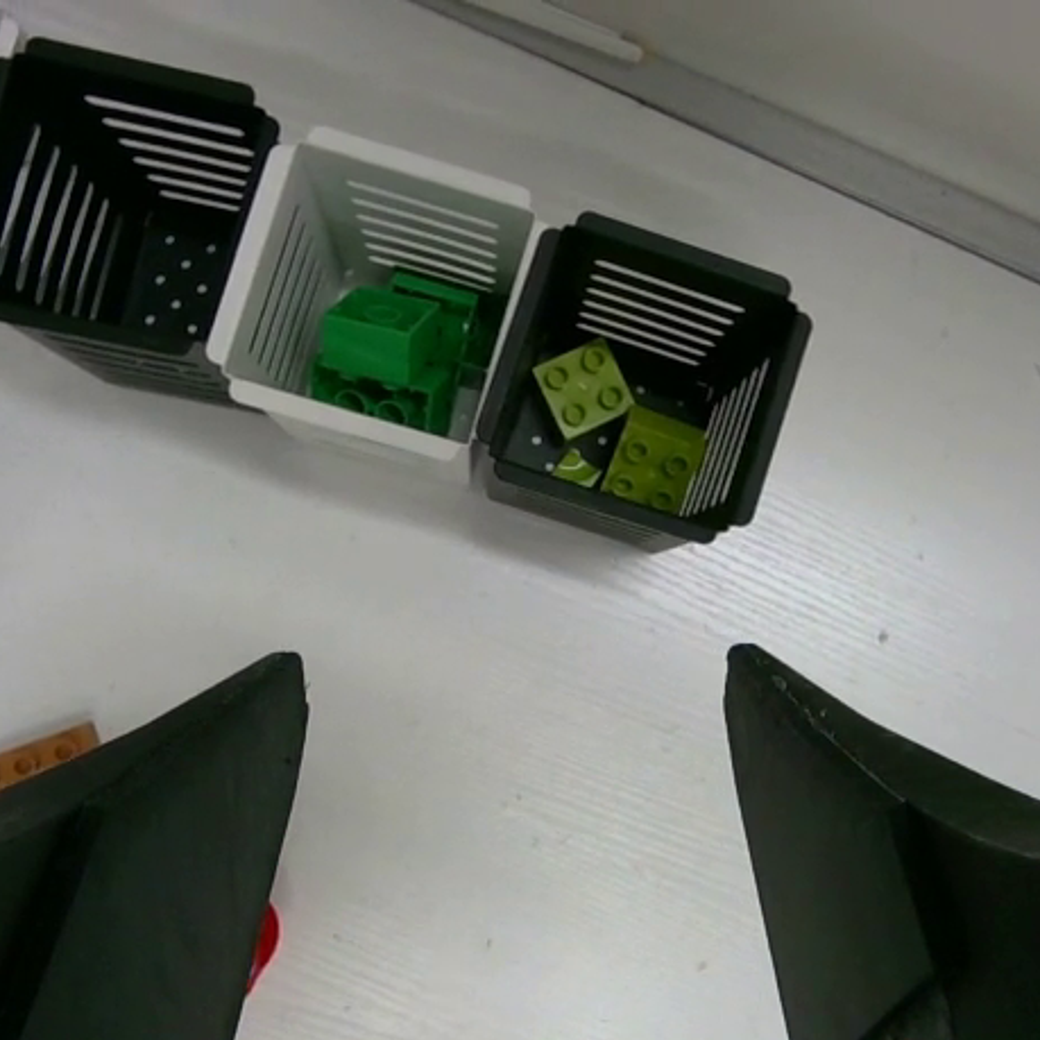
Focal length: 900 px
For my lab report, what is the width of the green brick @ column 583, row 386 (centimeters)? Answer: That'd be about 3.1cm.
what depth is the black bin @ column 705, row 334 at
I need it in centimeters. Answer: I'd say 31.8cm.
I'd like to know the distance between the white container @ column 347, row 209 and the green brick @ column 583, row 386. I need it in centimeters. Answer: approx 10.8cm
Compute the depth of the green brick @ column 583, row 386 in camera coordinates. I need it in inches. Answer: About 13.8in.
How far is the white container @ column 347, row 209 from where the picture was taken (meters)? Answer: About 0.304m.
